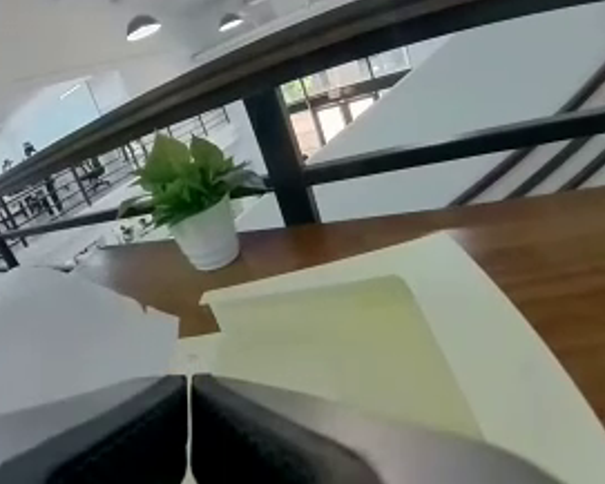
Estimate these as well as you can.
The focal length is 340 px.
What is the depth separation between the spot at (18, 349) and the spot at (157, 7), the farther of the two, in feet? Roughly 13.8 ft.
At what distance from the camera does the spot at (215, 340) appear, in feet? Roughly 1.1 ft.
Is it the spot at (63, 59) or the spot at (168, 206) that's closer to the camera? The spot at (168, 206).
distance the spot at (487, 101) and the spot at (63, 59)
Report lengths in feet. Roughly 15.6 ft.
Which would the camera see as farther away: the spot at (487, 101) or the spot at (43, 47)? The spot at (43, 47).
